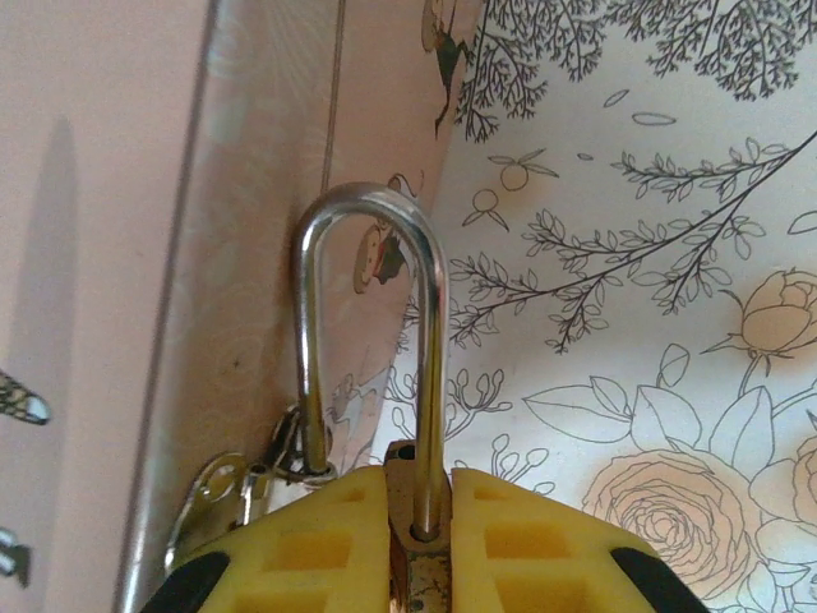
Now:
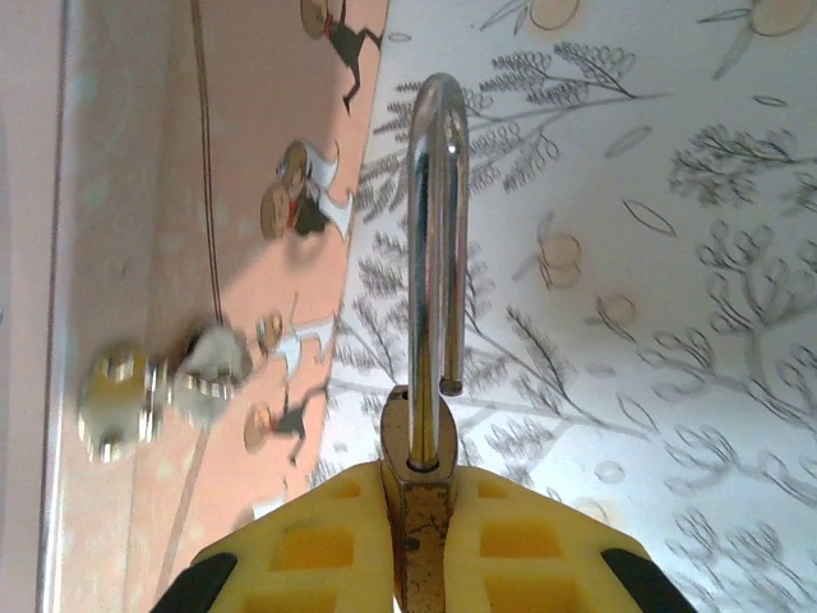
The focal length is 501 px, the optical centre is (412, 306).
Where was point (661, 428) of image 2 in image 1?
hidden
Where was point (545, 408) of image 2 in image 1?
hidden
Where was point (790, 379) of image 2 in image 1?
hidden
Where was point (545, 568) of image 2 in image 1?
on the gripper
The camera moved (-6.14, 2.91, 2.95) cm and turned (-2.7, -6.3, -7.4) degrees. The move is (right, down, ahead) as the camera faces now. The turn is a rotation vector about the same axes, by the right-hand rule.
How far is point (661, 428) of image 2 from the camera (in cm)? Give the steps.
Match in image 1: hidden, so can't triangulate
Depth: about 12.0 cm
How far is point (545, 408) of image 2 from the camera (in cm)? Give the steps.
Match in image 1: hidden, so can't triangulate
Depth: about 13.2 cm
